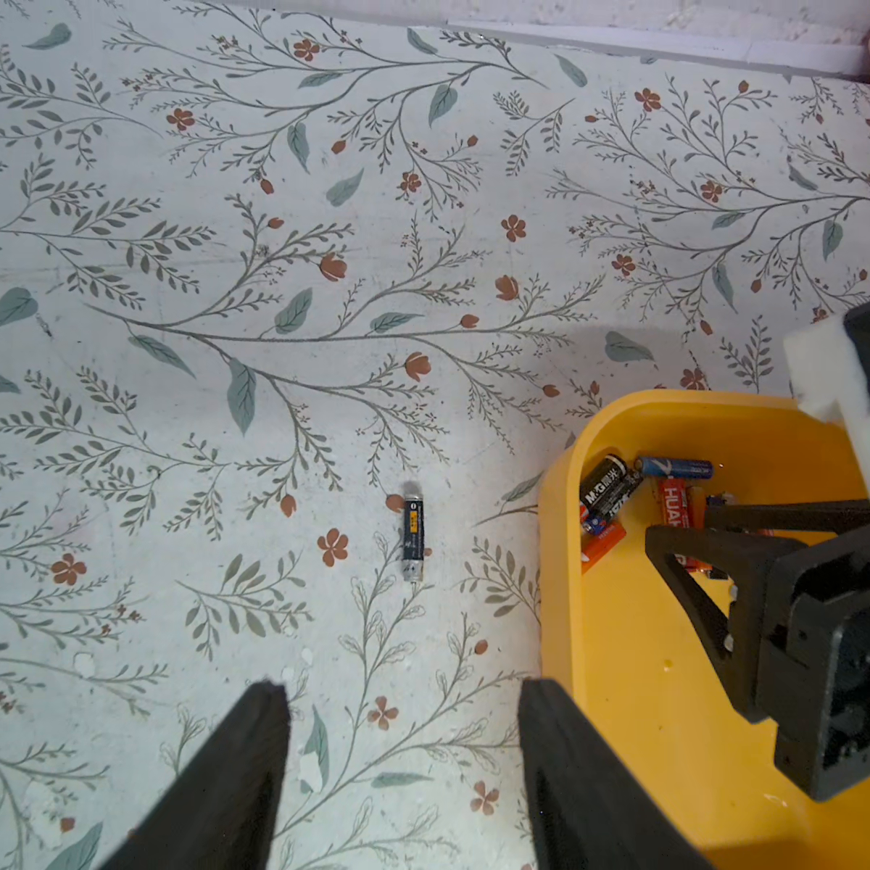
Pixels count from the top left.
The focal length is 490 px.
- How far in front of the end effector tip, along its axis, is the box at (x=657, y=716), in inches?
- 3.8 in from the fingertips.
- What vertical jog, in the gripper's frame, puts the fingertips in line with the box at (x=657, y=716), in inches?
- Shift 5.7 in down.
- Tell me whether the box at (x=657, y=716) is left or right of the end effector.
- Pretty sure it's right.
